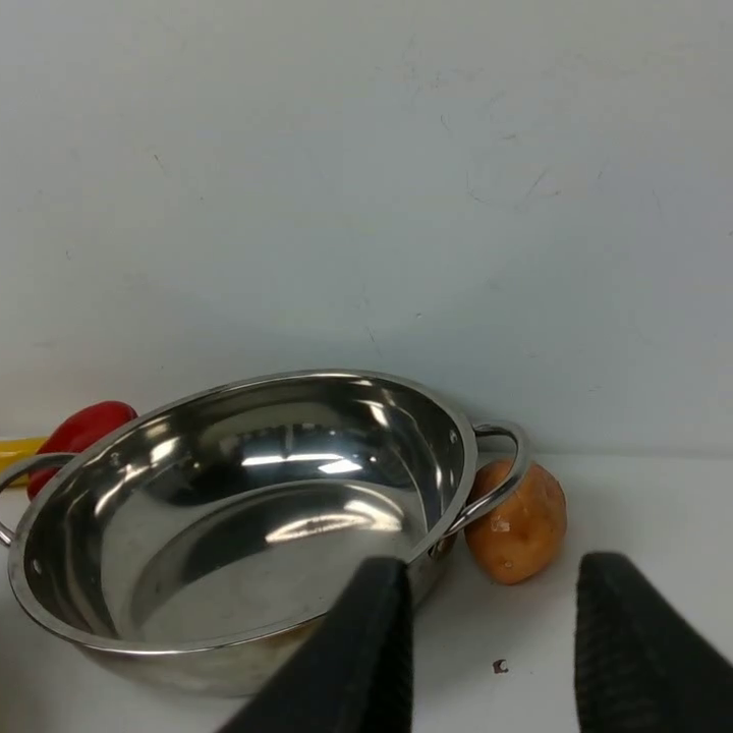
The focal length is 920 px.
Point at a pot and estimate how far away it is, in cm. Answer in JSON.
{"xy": [189, 543], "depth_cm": 62.8}
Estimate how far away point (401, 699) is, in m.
0.103
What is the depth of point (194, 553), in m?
0.622
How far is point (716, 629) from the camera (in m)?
0.494
